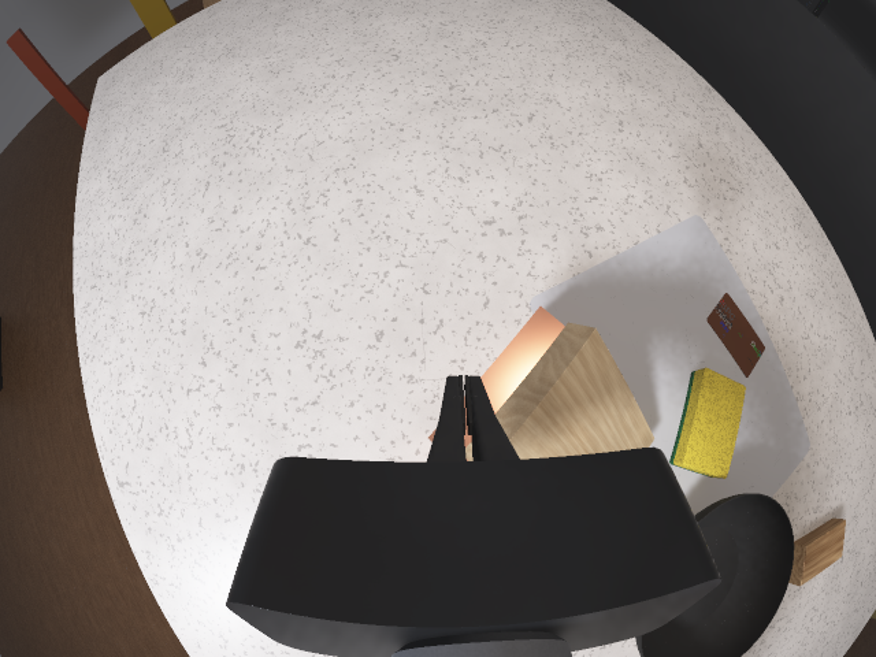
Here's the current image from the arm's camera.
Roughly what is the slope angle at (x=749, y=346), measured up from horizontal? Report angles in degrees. 0
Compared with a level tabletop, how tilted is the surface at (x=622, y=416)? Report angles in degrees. 35
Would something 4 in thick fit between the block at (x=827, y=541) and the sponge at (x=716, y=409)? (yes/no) Yes
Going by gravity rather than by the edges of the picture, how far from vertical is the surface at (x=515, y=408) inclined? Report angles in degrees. 35
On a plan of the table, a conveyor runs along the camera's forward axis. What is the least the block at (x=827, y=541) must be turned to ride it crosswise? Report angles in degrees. 2
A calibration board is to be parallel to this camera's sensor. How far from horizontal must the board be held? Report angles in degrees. 15
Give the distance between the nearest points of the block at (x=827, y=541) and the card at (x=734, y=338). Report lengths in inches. 9
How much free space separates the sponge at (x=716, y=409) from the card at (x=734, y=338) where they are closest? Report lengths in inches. 1
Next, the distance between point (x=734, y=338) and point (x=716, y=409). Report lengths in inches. 4
